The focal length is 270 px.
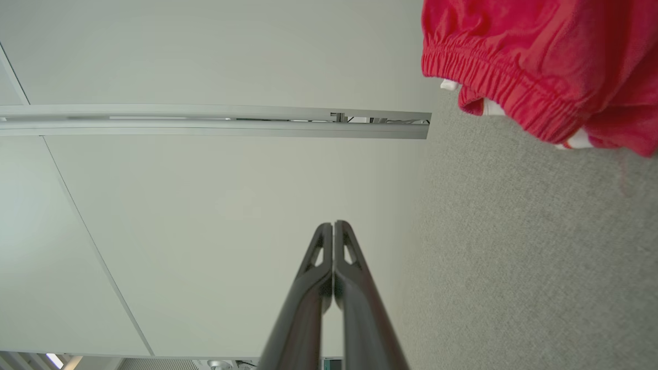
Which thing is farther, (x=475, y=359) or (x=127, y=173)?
(x=127, y=173)

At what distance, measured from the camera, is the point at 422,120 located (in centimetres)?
69.9

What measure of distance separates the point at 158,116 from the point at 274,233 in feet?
1.447

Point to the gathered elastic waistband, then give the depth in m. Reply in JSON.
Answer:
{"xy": [491, 87], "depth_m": 0.138}

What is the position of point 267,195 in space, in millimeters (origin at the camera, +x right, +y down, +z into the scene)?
(-181, 31, 782)

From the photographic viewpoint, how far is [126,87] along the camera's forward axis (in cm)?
67.5

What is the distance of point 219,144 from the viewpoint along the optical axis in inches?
28.71

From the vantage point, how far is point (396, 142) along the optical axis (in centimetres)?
71.8

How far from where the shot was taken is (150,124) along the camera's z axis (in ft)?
2.295

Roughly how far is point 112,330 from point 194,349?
317 millimetres

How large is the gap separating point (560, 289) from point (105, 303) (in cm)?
127.4

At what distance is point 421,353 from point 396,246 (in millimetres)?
499

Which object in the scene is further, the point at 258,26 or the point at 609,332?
the point at 258,26

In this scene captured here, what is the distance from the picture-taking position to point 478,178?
0.243m

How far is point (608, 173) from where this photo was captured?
130mm

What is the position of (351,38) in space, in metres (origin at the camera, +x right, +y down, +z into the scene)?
(0.049, -0.327, 0.625)

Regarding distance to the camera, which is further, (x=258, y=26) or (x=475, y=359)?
(x=258, y=26)

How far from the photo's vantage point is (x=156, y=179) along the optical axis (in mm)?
763
